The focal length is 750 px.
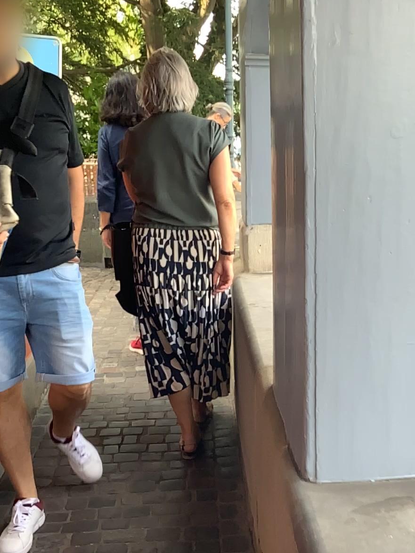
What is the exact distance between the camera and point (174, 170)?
3003 mm

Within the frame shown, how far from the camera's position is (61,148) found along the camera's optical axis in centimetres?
247

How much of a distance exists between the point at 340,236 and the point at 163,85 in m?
1.85

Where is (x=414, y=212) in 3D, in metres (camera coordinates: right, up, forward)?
(0.37, 0.11, 1.33)

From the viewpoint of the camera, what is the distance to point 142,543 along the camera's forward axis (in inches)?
98.8

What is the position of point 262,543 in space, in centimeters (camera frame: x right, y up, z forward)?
(11, -56, 154)

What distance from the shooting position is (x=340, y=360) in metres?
1.38

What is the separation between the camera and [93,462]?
117 inches

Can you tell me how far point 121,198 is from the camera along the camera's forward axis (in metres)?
3.05

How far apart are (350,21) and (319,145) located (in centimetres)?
21

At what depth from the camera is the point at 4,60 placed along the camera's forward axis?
7.95ft

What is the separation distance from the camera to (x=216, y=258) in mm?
3099

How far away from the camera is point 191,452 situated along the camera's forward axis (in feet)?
10.6

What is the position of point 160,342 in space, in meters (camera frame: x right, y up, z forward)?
(-0.20, -0.28, 3.14)

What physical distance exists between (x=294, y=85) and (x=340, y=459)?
695 mm
